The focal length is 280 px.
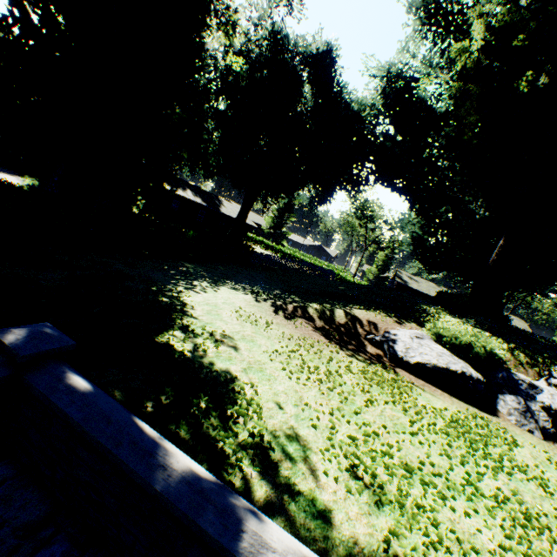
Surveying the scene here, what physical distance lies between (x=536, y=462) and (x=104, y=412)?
10314 mm

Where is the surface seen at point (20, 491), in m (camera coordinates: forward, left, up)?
(2.25, 2.08, -1.72)

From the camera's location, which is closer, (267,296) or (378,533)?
(378,533)

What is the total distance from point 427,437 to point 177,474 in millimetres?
5948

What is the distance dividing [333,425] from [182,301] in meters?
5.74

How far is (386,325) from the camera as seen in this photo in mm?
13141

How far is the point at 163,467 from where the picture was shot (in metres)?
2.03

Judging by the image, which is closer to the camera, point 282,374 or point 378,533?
point 378,533

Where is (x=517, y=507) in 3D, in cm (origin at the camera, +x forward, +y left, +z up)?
(501, -430, -413)

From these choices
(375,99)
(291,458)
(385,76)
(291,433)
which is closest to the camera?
(291,458)

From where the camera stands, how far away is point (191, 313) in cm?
762

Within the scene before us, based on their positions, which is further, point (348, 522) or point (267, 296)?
point (267, 296)

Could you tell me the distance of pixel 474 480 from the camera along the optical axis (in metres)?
5.21

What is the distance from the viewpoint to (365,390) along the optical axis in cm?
704

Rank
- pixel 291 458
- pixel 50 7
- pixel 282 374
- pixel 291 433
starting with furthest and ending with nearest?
pixel 50 7, pixel 282 374, pixel 291 433, pixel 291 458

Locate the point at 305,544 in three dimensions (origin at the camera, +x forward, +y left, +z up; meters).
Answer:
(2.82, -0.28, -2.69)

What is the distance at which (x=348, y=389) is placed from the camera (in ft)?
22.6

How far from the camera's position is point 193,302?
888 cm

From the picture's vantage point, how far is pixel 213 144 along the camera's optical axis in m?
37.3

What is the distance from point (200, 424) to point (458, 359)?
36.2 ft

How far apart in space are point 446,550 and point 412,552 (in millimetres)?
530

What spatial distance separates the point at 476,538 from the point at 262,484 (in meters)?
3.26

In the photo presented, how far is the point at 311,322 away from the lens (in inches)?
458
